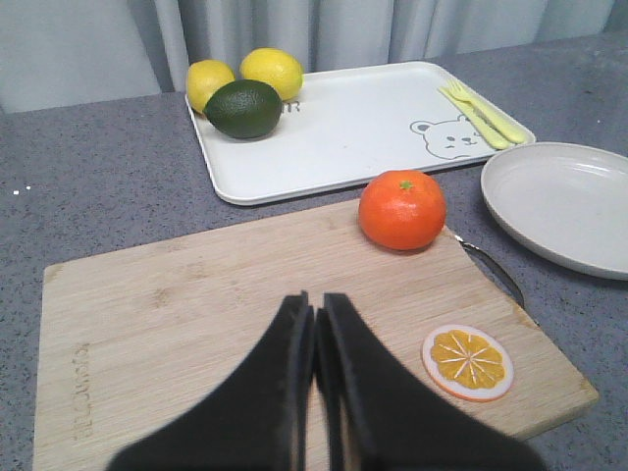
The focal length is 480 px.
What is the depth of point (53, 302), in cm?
34.8
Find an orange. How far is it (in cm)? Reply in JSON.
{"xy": [402, 211], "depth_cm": 37.4}
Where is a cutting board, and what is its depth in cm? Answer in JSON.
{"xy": [147, 324], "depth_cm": 33.6}
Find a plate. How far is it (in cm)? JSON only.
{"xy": [556, 195], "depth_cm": 49.0}
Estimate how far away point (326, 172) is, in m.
0.511
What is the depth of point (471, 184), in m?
0.508
